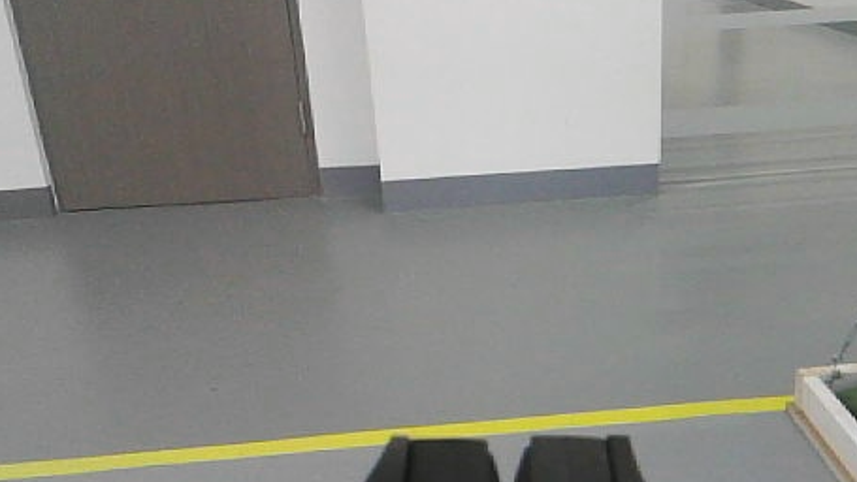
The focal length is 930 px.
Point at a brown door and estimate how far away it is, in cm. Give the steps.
Pixel: (147, 31)
Opposite edges: (20, 41), (296, 4)
Apparent size = √((296 − 20)² + (41 − 4)²) = 278 px
Actual size ≈ 89.9 cm
Depth = focal length × actual size / apparent size = 930 × 89.9 / 278 = 300.7 cm
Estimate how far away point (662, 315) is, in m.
2.286
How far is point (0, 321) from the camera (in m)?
2.462
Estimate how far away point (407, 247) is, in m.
2.819
